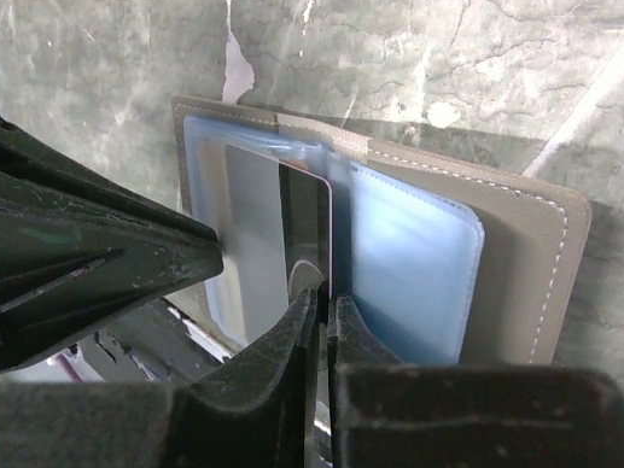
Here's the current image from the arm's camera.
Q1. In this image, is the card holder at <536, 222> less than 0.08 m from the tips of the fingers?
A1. Yes

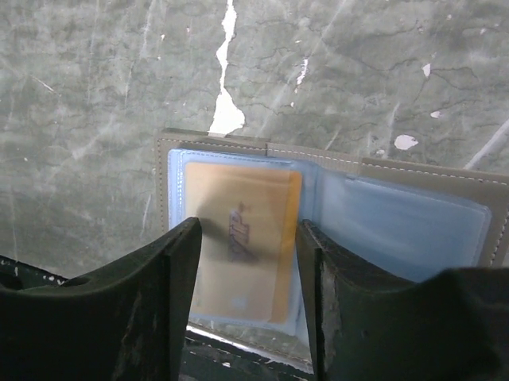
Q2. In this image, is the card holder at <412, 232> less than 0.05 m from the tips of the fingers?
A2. No

